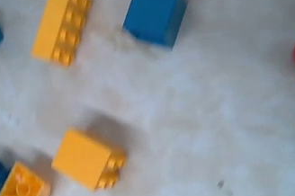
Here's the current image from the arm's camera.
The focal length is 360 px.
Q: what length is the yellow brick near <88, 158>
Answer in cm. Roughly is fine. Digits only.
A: 5
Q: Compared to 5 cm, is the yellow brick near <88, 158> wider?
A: no
